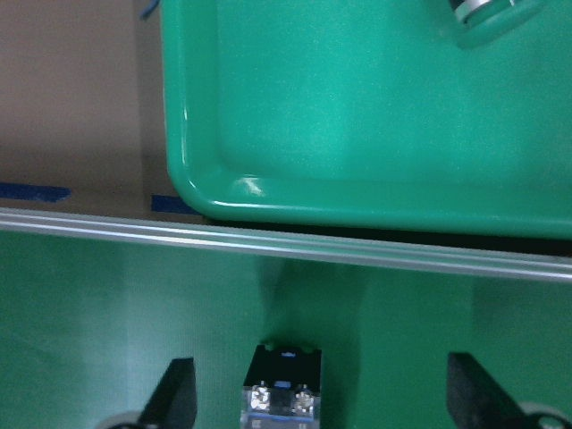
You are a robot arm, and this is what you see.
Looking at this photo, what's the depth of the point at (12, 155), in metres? About 0.246 metres.
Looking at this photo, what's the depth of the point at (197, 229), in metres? About 0.186 metres.
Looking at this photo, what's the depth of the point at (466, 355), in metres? About 0.139 metres.
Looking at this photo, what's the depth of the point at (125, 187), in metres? About 0.244 metres.
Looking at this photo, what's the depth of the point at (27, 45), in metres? About 0.230 metres.
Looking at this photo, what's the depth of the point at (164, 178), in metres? About 0.240 metres.
